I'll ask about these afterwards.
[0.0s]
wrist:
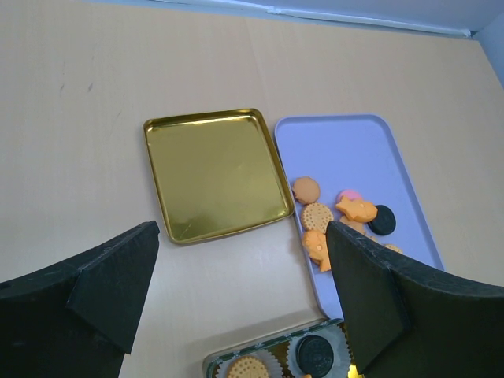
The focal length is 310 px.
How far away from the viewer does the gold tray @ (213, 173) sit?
41.9 cm
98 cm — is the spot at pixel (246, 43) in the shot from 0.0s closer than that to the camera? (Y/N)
Y
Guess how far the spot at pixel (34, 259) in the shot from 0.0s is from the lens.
32.7 cm
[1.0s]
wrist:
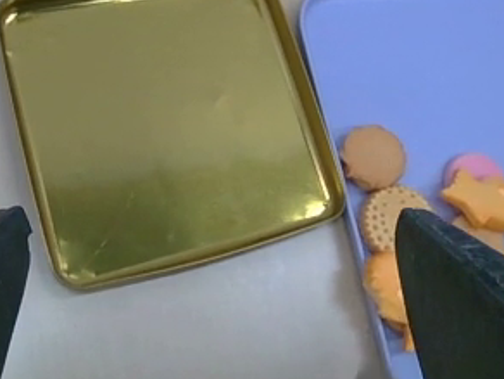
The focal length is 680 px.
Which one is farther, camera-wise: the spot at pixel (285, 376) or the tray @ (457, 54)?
the tray @ (457, 54)
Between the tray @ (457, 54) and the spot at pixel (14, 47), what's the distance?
29.4 cm
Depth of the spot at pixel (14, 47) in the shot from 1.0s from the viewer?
38.2 cm
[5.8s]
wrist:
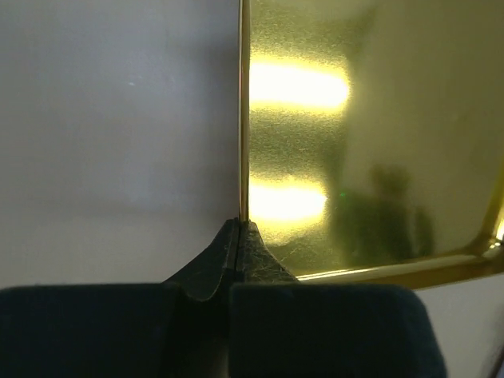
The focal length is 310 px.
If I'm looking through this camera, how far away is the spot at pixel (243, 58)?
14.4 cm
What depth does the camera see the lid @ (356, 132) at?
15.8 cm
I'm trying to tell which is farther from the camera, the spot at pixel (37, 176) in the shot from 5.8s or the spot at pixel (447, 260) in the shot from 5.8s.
the spot at pixel (447, 260) in the shot from 5.8s
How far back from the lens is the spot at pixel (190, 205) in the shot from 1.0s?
38.6 cm
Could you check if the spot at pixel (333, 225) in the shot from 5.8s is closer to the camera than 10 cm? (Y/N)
N
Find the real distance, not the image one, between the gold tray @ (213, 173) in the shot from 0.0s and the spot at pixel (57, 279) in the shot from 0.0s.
34.3 cm
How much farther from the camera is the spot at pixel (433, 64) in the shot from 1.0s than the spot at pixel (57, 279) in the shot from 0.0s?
38.1 cm
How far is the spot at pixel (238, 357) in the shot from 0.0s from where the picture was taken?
32.8 cm
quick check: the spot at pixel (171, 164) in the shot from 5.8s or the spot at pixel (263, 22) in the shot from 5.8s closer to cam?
the spot at pixel (263, 22) in the shot from 5.8s
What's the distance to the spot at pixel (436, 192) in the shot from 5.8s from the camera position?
17.5 cm
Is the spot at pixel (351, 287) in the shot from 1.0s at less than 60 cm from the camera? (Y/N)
Y
